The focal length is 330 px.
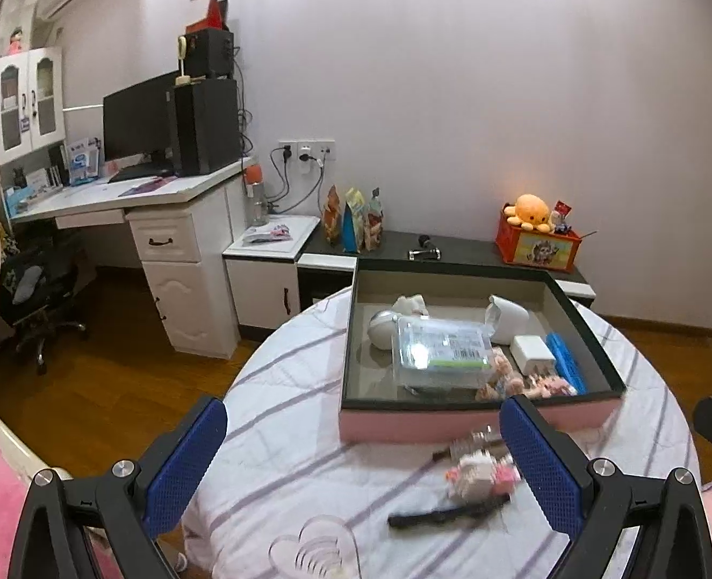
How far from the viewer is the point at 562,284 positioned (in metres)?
1.124

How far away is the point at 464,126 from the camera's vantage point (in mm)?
1189

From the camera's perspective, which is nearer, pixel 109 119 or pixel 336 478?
pixel 336 478

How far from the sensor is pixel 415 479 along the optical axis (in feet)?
0.783

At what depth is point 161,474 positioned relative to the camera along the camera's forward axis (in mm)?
62

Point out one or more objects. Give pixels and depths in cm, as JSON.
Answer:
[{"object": "black strip", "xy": [444, 515], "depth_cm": 20.0}, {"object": "pink-and-white block toy", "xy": [481, 472], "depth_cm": 20.7}, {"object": "green label", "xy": [444, 351], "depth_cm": 27.5}, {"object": "orange plush", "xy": [530, 212], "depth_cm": 113.3}, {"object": "blue marker", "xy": [565, 362], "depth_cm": 32.9}]

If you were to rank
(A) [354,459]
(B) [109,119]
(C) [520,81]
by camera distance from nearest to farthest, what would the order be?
(A) [354,459] → (C) [520,81] → (B) [109,119]

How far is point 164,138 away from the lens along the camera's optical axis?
118.9cm

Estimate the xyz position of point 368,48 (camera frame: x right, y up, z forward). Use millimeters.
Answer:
(48, 964, 1069)

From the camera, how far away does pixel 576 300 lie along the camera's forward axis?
3.580 feet

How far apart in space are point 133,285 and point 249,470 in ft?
6.780

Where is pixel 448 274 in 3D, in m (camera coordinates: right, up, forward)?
(0.127, 0.021, 0.443)

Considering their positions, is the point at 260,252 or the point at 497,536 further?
the point at 260,252

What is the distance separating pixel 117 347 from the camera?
132.7 centimetres

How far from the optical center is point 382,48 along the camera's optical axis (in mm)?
1061

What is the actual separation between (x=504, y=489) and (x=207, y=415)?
0.230 m

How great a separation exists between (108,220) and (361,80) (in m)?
1.138

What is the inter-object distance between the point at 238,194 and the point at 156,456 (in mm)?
1353
